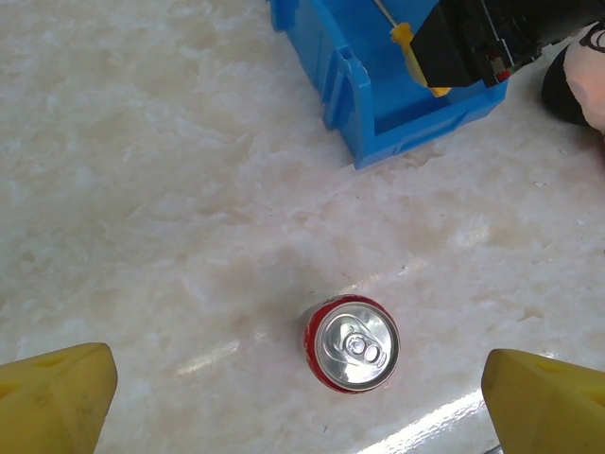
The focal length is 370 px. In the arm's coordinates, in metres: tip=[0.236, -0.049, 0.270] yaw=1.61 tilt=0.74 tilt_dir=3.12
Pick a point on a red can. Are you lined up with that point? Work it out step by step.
Red can: pixel (350, 342)
Spot straight below the gripper: (283, 345)
Gap right in the picture ≈ 0.040 m
Gap up in the picture ≈ 0.003 m
Picture right, in the arm's axes = (cos(yaw), sin(yaw)) = (cos(1.61), sin(1.61)) = (-0.039, 0.999)
Picture up, in the arm's axes = (-sin(yaw), cos(yaw)) = (-0.999, -0.039)
Move = gap right · picture right + gap up · picture up = 0.040 · (-0.039, 0.999) + 0.003 · (-0.999, -0.039) = (-0.005, 0.040) m
Goal = tip + move = (0.236, -0.049) + (-0.005, 0.040) = (0.231, -0.009) m
Distance to move = √((-0.005)² + 0.040²) = 0.040 m
Lined up (within 0.02 m)? 0.040 ≥ 0.02, so no
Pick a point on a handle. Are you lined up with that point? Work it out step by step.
Handle: pixel (402, 35)
Spot straight below the gripper: (283, 345)
Gap right in the picture ≈ 0.087 m
Gap up in the picture ≈ 0.233 m
Picture right, in the arm's axes = (cos(yaw), sin(yaw)) = (cos(1.61), sin(1.61)) = (-0.039, 0.999)
Picture up, in the arm's axes = (-sin(yaw), cos(yaw)) = (-0.999, -0.039)
Move = gap right · picture right + gap up · picture up = 0.087 · (-0.039, 0.999) + 0.233 · (-0.999, -0.039) = (-0.236, 0.078) m
Goal = tip + move = (0.236, -0.049) + (-0.236, 0.078) = (0.000, 0.029) m
Distance to move = √((-0.236)² + 0.078²) = 0.249 m
Lined up (within 0.02 m)? 0.249 ≥ 0.02, so no
